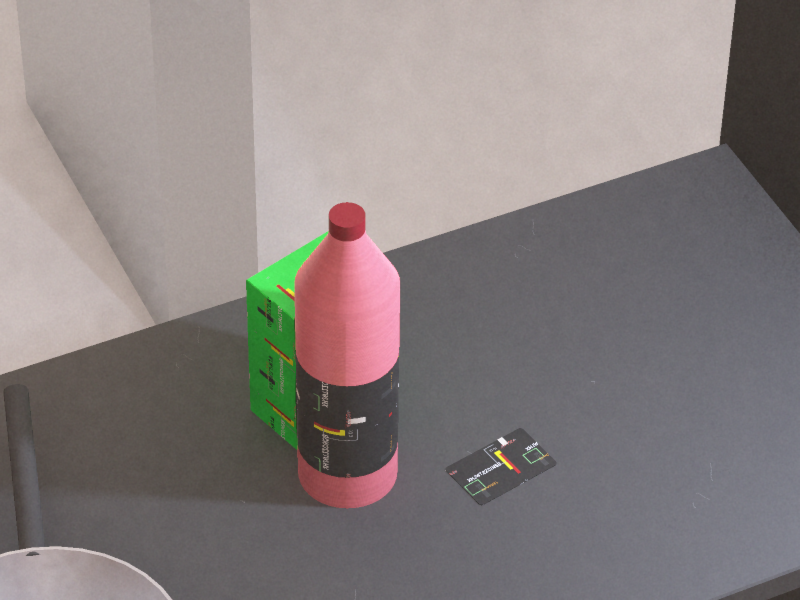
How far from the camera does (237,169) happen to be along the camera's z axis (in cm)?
391.8

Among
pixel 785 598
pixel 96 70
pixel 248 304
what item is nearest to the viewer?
pixel 248 304

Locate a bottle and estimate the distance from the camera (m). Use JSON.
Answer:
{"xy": [347, 365], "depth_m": 2.524}

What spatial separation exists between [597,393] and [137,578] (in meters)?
0.48

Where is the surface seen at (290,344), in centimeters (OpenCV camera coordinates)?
(-9.4, 3.8, 260.9)

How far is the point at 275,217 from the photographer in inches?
168.71

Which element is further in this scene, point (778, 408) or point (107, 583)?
point (778, 408)

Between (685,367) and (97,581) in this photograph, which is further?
(685,367)

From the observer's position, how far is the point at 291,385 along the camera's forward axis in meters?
2.65

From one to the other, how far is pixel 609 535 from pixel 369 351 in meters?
0.29

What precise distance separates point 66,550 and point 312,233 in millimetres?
1742

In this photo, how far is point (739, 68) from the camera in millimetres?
2918

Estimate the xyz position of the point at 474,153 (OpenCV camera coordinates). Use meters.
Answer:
(0.108, -0.212, 4.385)

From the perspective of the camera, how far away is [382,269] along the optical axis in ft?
8.18

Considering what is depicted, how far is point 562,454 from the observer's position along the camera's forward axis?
2698 mm

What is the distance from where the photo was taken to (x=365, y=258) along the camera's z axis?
8.127ft

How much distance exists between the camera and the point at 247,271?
405.3cm

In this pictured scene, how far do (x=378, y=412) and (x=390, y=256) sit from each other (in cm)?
32.9
